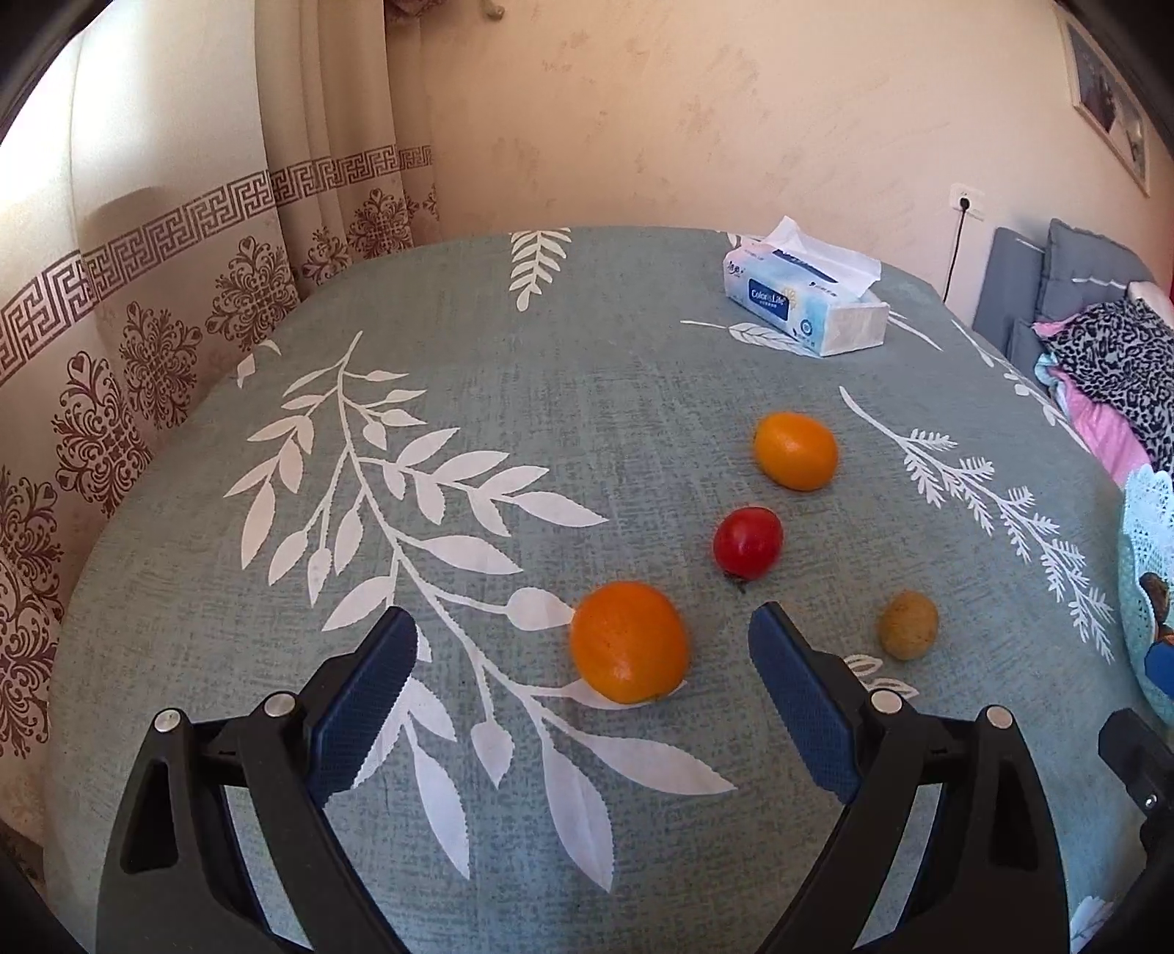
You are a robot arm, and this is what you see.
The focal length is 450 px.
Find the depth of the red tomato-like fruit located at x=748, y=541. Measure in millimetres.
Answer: approx. 161mm
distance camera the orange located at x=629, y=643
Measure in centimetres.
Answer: approx. 12.9cm
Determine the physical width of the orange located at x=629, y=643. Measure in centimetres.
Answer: approx. 3.5cm
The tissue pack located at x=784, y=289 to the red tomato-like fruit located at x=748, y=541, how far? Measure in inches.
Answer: approx. 9.4in
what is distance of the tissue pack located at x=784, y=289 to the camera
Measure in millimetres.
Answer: approx. 300mm
